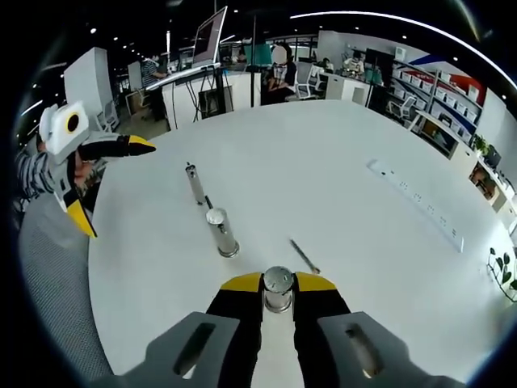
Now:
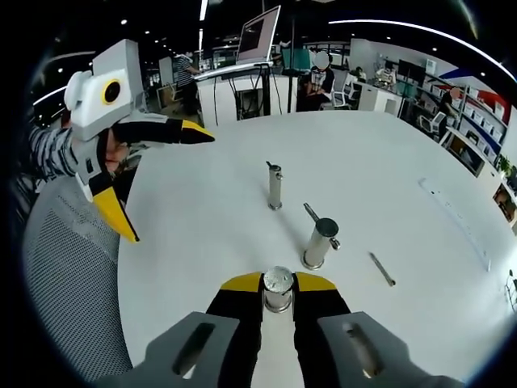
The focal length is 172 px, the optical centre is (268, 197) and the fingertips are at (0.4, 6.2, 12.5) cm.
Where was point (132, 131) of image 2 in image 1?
[92, 150]
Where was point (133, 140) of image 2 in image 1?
[94, 157]
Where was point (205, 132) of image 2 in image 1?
[148, 143]
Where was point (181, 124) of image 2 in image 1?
[128, 139]
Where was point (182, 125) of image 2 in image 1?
[129, 141]
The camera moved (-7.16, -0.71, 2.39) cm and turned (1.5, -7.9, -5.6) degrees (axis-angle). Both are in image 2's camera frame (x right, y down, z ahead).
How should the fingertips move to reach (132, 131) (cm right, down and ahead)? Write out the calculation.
Match in image 1: (92, 150)
Lens distortion: too large to triangulate
Depth ≈ 14.5 cm
Right of the camera ≈ -16.3 cm
Down from the camera ≈ -7.9 cm
Offset = (right, down, depth) − fingertips = (-16.3, -7.9, 14.5) − (0.4, 6.2, 12.5) = (-16.7, -14.1, 2.0) cm
Between the fingers? no
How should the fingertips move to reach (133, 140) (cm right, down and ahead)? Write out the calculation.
Match in image 1: (94, 157)
Lens distortion: too large to triangulate
Depth ≈ 15.3 cm
Right of the camera ≈ -16.7 cm
Down from the camera ≈ -7.1 cm
Offset = (right, down, depth) − fingertips = (-16.7, -7.1, 15.3) − (0.4, 6.2, 12.5) = (-17.1, -13.3, 2.8) cm
Between the fingers? no
